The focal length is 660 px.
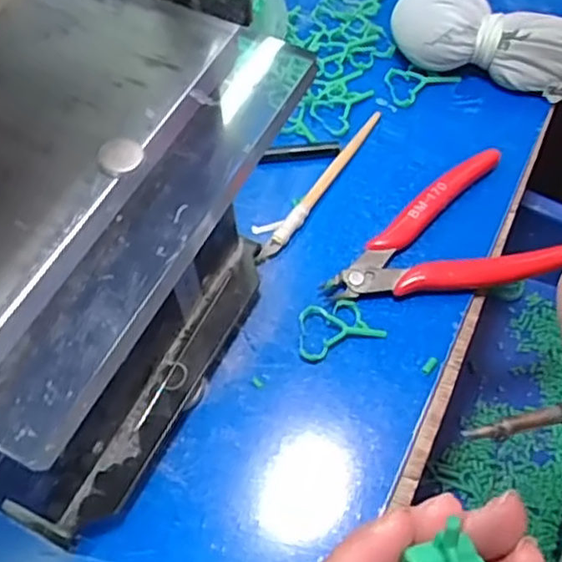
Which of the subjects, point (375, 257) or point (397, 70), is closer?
point (375, 257)

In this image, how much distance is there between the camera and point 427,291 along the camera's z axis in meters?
0.32

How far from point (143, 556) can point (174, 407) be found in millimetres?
60

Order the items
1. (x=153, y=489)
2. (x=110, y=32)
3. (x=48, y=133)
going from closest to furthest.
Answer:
(x=48, y=133)
(x=110, y=32)
(x=153, y=489)

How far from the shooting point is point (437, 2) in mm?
366

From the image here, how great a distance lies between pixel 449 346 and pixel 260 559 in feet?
0.42

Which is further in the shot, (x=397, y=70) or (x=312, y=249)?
(x=397, y=70)

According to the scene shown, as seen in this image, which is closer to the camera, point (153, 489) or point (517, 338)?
point (153, 489)

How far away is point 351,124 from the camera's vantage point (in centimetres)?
37.7

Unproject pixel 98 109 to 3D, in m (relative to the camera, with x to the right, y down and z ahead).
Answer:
(-0.051, -0.048, 0.190)

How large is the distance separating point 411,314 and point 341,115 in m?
0.13

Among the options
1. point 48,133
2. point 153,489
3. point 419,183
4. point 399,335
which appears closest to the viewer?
point 48,133

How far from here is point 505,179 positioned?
0.36 m

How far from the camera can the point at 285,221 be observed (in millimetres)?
340

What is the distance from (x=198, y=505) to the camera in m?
0.28

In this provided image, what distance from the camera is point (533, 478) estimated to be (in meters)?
0.42

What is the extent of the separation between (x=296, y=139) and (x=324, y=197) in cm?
4.4

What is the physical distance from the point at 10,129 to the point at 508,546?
0.17 m

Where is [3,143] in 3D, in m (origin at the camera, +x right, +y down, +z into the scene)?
(-0.076, -0.038, 0.184)

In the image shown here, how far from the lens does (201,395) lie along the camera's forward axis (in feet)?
0.99

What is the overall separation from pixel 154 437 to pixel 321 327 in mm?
92

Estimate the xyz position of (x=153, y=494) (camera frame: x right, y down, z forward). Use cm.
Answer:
(-5.4, 9.1, 28.4)

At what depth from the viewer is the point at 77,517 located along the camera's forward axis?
0.867ft
